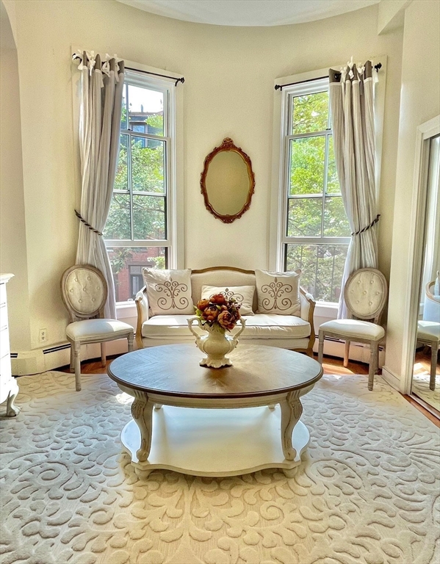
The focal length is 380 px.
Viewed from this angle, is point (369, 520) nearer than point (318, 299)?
Yes

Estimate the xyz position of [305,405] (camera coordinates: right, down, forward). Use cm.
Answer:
(64, 93, 288)

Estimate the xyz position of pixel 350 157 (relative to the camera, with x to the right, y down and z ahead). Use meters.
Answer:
(1.26, -1.20, 3.69)

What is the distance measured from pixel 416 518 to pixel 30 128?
3809mm

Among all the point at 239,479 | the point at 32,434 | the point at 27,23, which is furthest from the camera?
the point at 27,23

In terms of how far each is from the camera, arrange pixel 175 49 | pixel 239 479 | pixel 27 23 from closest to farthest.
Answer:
pixel 239 479
pixel 27 23
pixel 175 49

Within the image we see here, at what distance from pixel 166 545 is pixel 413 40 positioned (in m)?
3.71

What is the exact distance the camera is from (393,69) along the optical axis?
3.54 meters

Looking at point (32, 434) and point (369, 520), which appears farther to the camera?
point (32, 434)

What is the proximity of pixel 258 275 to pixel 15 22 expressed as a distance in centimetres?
303

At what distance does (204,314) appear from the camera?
7.16ft

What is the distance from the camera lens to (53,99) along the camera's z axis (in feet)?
11.2

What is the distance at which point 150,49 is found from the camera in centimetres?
388

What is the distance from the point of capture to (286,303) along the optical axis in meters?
3.79

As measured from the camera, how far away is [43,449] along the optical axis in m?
2.27

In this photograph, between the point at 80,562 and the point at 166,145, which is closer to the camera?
the point at 80,562

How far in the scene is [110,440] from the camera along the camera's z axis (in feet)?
7.77

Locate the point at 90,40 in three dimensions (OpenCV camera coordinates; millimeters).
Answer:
(-1212, -2262, 3582)

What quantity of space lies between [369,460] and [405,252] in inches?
68.1

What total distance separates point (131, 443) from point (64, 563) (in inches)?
28.8

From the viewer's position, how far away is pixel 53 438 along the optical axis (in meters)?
2.39

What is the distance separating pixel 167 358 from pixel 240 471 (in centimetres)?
83

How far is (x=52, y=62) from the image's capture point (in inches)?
133
